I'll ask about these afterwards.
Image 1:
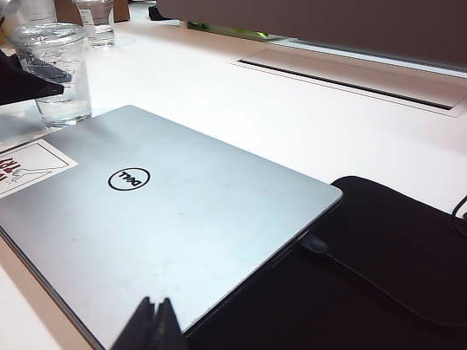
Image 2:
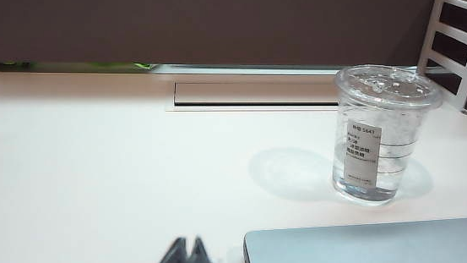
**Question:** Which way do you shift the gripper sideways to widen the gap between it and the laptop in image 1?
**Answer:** right

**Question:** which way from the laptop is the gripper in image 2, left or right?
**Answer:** left

